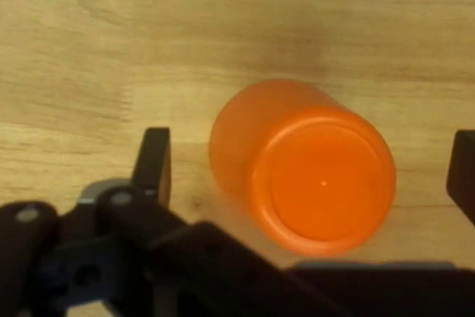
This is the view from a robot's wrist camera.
Would a 100mm slot accommodate the orange cup at [299, 155] widthwise?
Answer:
Yes
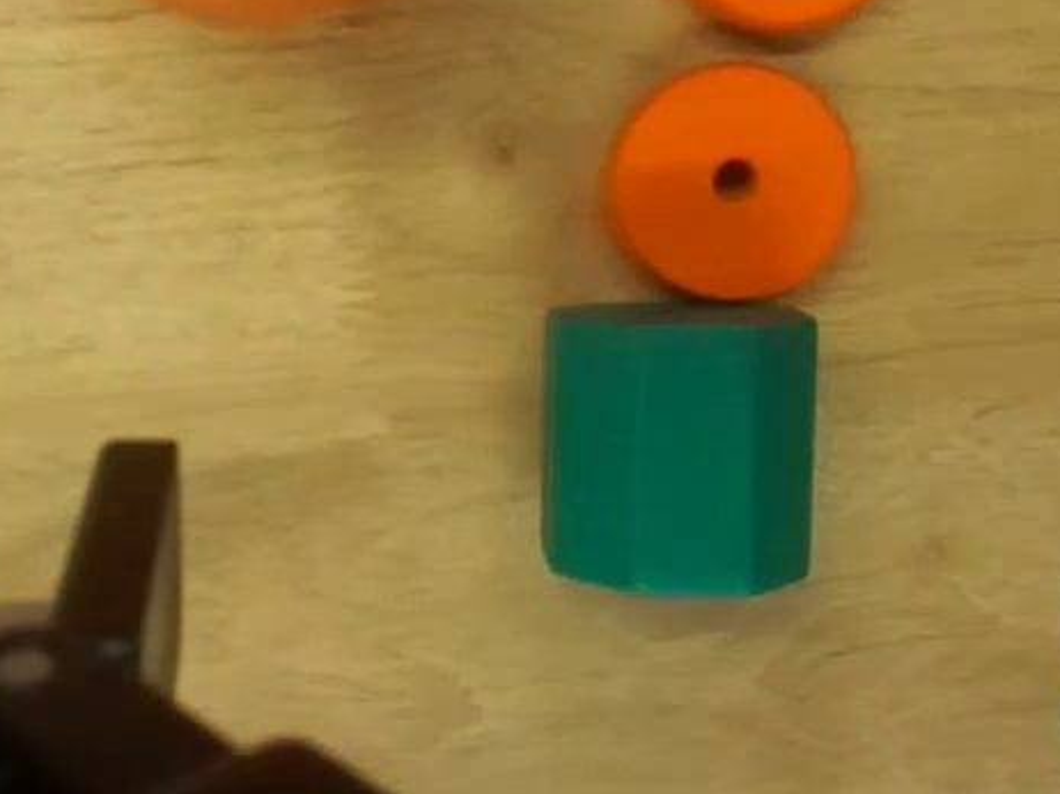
Would a 50mm slot accommodate the orange disc at [728, 193] widthwise?
Answer:
Yes
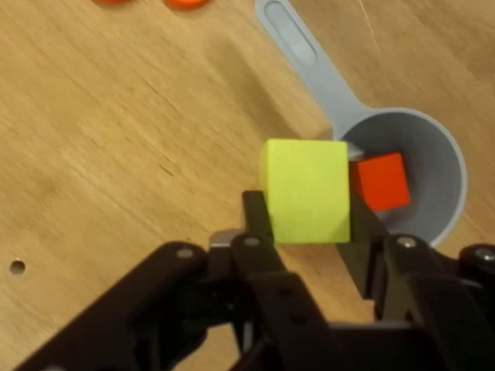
Would a 10mm slot accommodate the yellow block at [303, 164] widthwise?
Answer:
No
